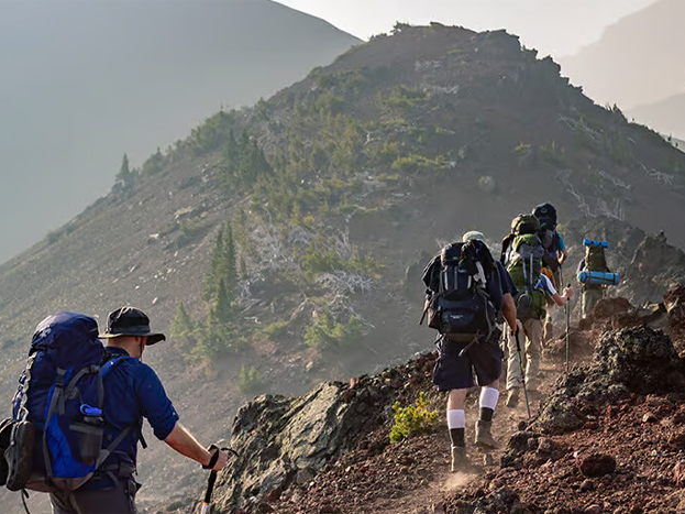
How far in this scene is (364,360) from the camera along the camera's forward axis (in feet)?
92.8

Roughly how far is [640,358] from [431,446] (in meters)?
1.91

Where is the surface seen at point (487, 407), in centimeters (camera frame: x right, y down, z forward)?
(116, 120, 498)

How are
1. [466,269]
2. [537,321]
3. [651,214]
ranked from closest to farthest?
[466,269], [537,321], [651,214]

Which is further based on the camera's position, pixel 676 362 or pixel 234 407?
pixel 234 407

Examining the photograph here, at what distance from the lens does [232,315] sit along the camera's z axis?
34392 mm

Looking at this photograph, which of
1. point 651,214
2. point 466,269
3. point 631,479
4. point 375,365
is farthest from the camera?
point 651,214

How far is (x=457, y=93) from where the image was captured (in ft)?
162

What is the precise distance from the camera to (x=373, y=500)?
493 centimetres

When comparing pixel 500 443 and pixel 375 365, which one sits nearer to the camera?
pixel 500 443

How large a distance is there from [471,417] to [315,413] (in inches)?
83.8

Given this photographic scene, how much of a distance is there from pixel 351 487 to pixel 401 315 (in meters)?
25.4

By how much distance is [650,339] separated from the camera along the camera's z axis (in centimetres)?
484

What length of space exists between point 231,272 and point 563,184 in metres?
20.4

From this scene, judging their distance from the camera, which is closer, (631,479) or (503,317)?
(631,479)

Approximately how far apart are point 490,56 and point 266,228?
28.3 m

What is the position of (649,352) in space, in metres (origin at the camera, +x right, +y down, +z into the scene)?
(2.36, 0.74, 4.79)

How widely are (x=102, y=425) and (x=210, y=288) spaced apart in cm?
3436

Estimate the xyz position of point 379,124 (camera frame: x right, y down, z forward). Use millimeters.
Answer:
(2668, -9424, 44637)

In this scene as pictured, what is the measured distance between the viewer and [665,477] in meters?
3.41

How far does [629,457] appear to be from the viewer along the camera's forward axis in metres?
3.79

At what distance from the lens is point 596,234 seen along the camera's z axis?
25.8 meters

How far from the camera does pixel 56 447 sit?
9.33 feet
